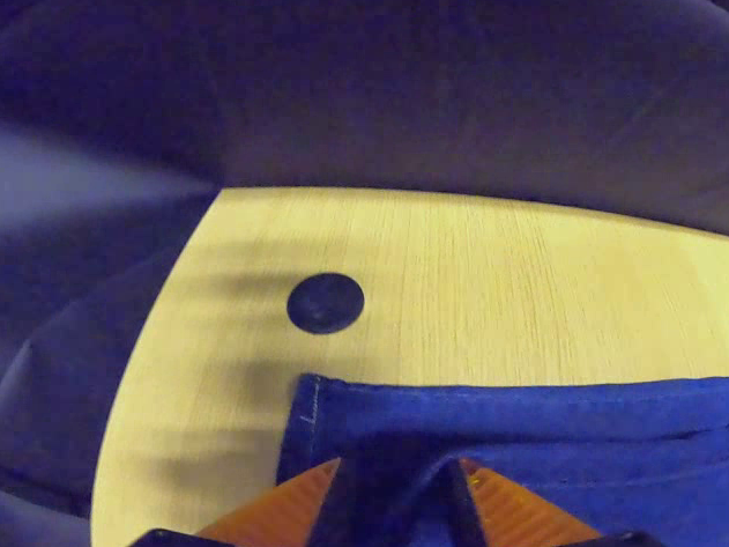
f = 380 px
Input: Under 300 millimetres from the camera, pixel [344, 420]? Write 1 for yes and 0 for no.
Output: 1
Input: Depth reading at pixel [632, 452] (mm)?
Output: Around 132 millimetres.
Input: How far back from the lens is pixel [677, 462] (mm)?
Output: Around 120 millimetres.
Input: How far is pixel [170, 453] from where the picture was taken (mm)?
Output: Around 166 millimetres.
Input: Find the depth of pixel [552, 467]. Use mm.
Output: Around 130 millimetres.
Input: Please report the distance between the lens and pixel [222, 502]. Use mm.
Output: Around 148 millimetres.
